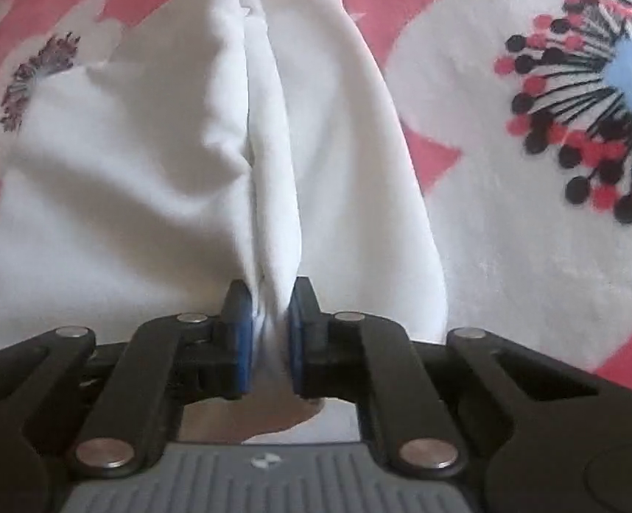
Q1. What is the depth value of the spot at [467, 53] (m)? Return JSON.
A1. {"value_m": 0.24}

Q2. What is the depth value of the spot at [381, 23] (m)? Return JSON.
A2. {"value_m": 0.27}

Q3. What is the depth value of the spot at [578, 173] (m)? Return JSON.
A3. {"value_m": 0.19}

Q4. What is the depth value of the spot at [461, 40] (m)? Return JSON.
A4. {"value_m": 0.24}

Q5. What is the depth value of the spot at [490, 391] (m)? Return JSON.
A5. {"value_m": 0.08}

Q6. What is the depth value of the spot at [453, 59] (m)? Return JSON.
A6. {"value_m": 0.24}

